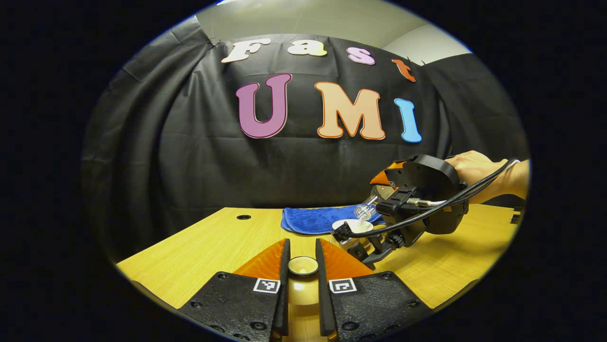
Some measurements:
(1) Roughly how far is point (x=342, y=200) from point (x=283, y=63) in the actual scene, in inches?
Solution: about 32.7 inches
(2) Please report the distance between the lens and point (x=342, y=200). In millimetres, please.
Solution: about 648 millimetres
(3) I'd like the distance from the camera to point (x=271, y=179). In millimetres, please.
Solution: about 625 millimetres
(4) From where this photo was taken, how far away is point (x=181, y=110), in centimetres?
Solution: about 50.5 centimetres
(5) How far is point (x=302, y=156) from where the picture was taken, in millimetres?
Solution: about 622 millimetres
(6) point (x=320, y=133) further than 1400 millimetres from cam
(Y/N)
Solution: N
